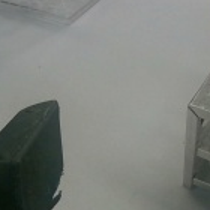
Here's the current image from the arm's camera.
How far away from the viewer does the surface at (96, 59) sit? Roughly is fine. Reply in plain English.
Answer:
The camera's distance to the surface at (96, 59) comes out to 312 mm.
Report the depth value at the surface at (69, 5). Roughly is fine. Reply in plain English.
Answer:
Measured from the camera, the surface at (69, 5) is 378 mm away.
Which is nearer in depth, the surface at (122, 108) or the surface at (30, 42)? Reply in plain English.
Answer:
In the comparison between the surface at (122, 108) and the surface at (30, 42), the closer to the camera is the surface at (122, 108).
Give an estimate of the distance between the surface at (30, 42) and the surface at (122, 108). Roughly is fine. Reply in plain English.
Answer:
The Euclidean distance from the surface at (30, 42) to the surface at (122, 108) measures 139 mm.
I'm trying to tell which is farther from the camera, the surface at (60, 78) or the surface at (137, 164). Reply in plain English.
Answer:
Comparing the surface at (60, 78) with the surface at (137, 164), the object at greater depth is the surface at (60, 78).
